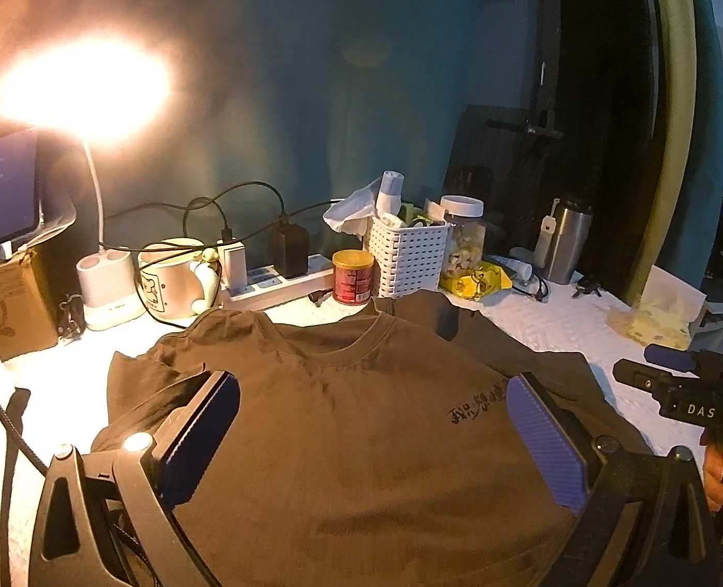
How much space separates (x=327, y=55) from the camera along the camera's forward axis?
0.307m

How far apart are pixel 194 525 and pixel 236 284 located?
30.1 centimetres

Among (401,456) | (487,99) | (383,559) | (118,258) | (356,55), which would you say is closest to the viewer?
(383,559)

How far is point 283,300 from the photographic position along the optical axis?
428mm

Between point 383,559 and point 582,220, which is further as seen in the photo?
point 582,220

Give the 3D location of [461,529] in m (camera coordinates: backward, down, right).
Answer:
(-0.175, 0.171, 0.069)

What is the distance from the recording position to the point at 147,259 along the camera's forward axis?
341 millimetres

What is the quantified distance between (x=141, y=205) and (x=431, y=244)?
41.4 centimetres

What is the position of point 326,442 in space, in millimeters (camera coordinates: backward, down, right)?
(-244, 123, -30)

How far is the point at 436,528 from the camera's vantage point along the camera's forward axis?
0.580 ft

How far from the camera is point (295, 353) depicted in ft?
1.093

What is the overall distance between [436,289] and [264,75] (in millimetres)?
381

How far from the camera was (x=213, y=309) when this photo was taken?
13.36 inches

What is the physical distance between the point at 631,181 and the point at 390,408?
3.072ft

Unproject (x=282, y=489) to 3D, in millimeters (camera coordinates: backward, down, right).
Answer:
(-201, 146, -60)

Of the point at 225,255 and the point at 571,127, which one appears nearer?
the point at 225,255

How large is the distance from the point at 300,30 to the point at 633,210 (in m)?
0.931

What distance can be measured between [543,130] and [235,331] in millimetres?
633

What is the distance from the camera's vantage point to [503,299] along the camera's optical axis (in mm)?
476

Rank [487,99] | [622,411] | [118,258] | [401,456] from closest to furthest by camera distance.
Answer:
[401,456], [622,411], [118,258], [487,99]

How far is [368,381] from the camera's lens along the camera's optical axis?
309 mm

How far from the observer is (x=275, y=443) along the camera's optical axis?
0.777ft

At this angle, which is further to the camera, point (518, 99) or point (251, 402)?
point (518, 99)
